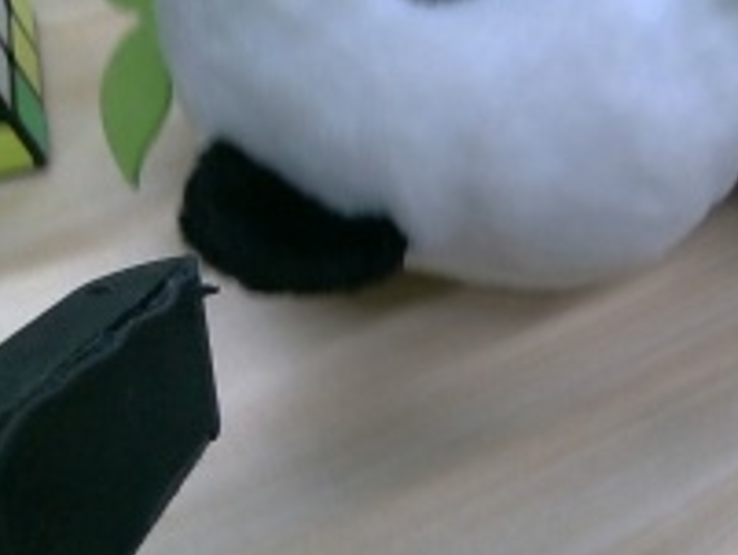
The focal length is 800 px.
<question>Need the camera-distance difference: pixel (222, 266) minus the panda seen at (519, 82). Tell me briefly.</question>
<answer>Approximately 2.4 cm.</answer>
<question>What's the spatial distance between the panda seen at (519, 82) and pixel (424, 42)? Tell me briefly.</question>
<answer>Roughly 1.5 cm.</answer>
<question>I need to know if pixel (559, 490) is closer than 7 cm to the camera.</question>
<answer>No.</answer>
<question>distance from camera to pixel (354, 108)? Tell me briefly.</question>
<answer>Around 12.4 cm.</answer>
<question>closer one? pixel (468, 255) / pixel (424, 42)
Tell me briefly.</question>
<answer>Pixel (424, 42).</answer>
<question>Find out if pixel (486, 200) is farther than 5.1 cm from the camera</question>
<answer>Yes.</answer>
